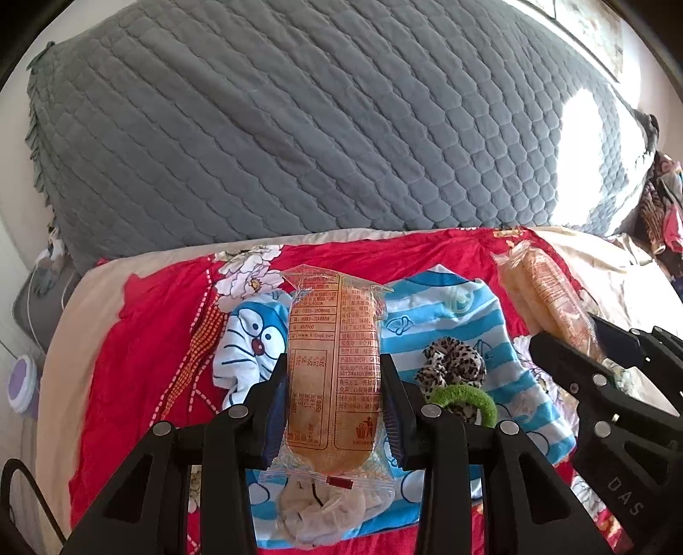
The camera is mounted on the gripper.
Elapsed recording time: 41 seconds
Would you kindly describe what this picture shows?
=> A black gripper holds a clear packet with orange printing above a bed with a red floral cover, a blue striped cartoon cloth and some scrunchies, with a grey quilted headboard behind.
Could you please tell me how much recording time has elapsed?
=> 41 seconds
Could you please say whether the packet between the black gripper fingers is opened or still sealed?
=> The packet appears to be still sealed.
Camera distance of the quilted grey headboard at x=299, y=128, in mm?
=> 365 mm.
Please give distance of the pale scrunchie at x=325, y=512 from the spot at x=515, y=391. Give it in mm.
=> 221 mm.
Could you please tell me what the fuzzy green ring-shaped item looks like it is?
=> It looks like a green hair tie.
